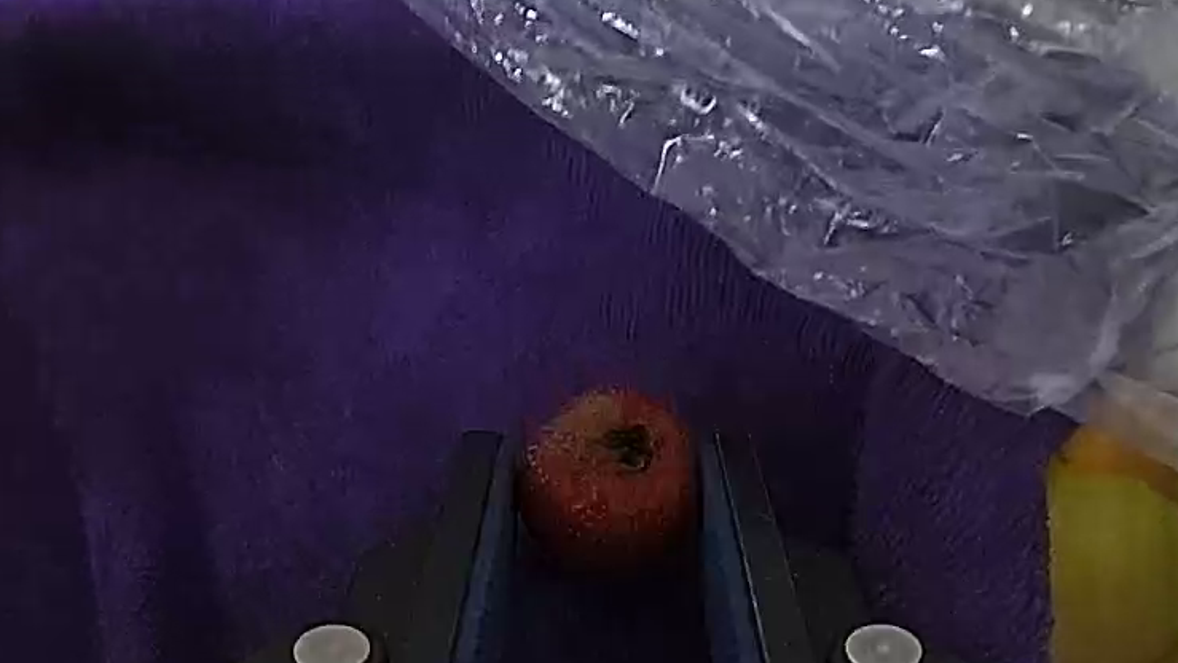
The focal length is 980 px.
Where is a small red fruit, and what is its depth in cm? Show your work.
Position in the image: (608, 477)
Edge pixels: (608, 389), (608, 568)
Apparent span = 568 - 389 = 179 px
Actual span ≈ 2.2 cm
Distance = focal length × actual span / apparent span = 980 × 2.2 / 179 = 12.0 cm
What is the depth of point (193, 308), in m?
0.151
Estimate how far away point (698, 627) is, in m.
0.116
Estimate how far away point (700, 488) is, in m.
0.114
